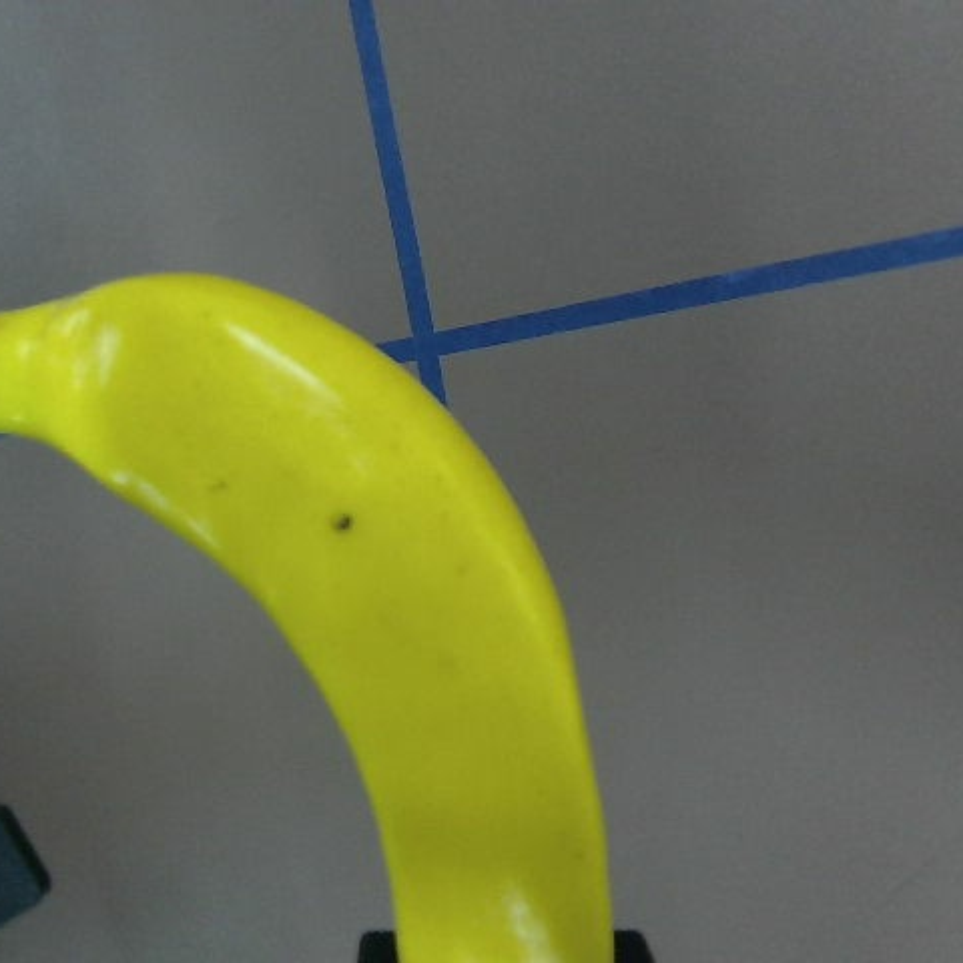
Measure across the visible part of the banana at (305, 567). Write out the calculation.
Real span ≈ 10.2 cm
Endpoints: (38, 305), (605, 862)
Span in the image = √((605 - 38)² + (862 - 305)²) = 795 px
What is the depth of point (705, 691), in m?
0.370
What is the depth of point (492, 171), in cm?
36.9
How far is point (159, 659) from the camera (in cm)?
46.9
